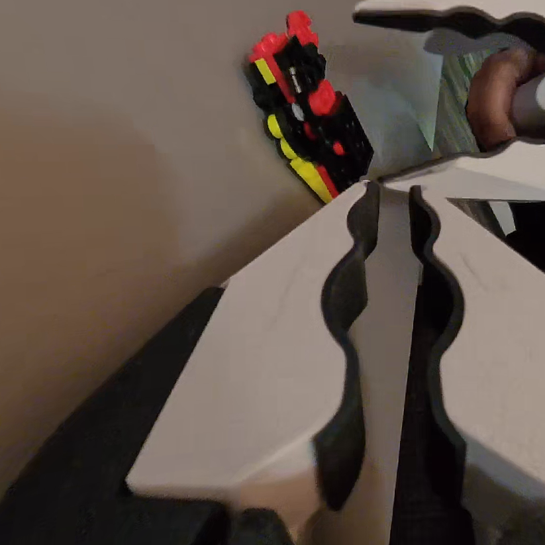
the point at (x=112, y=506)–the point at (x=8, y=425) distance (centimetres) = 3.9
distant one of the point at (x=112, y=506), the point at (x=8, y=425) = point at (x=8, y=425)
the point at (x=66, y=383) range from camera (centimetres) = 11.0
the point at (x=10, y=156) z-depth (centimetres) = 11.2
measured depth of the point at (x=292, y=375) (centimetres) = 8.1
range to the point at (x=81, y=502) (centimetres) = 7.1
